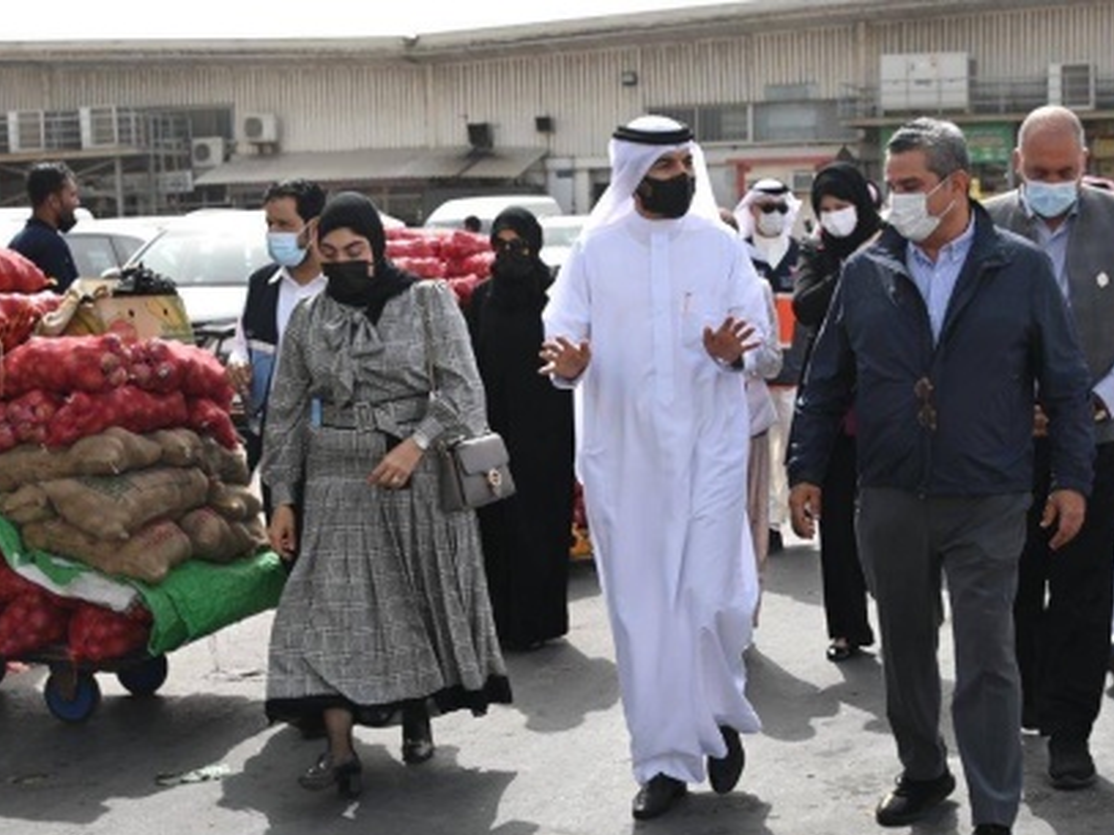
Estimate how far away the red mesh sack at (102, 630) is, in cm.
870.3
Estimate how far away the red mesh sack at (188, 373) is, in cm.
910.2
